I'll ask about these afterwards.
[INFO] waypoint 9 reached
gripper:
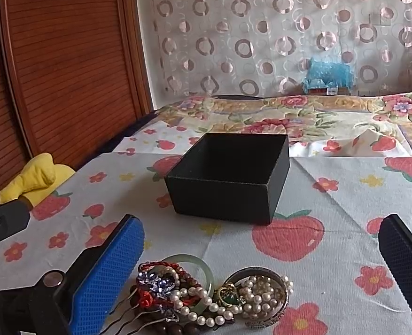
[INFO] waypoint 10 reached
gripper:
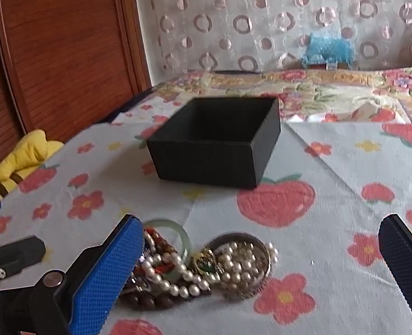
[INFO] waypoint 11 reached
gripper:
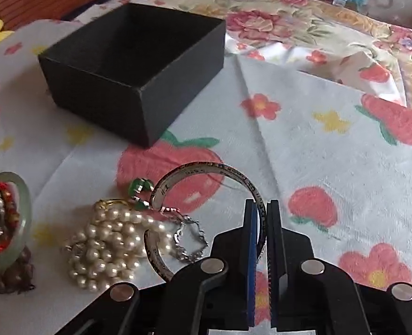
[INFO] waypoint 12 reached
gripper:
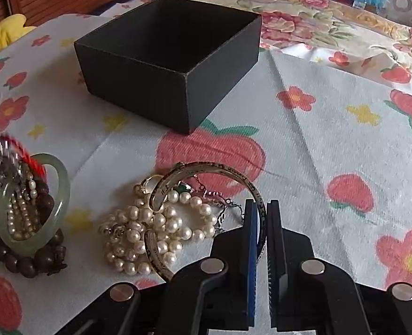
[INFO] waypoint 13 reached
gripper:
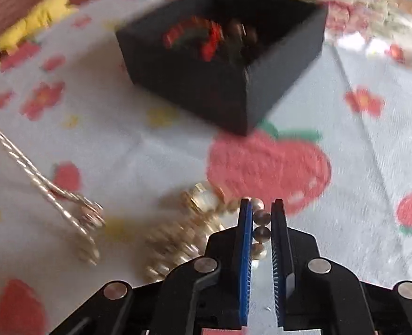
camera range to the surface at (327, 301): 0.07 metres
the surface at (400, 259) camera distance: 0.13 metres
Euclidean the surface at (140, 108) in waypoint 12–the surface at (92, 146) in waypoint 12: 0.05 metres
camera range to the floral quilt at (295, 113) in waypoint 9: 1.32 metres
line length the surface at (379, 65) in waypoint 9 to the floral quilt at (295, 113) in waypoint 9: 1.03 metres
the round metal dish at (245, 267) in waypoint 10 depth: 0.21 metres
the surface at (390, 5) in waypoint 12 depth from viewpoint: 1.40 metres
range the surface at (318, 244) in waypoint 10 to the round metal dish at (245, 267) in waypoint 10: 0.07 metres
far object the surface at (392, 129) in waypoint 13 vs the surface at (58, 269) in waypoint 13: the surface at (392, 129) in waypoint 13
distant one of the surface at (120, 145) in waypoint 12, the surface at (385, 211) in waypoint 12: the surface at (120, 145) in waypoint 12
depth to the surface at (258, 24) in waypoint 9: 1.93 metres
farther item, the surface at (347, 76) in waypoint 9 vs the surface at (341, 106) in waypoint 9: the surface at (347, 76) in waypoint 9
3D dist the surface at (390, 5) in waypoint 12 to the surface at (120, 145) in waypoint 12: 2.02 metres
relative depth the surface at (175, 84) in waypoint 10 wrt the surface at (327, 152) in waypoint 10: 1.13 metres
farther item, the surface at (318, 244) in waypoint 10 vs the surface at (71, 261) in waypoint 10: the surface at (71, 261) in waypoint 10
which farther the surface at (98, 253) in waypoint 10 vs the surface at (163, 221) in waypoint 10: the surface at (163, 221) in waypoint 10
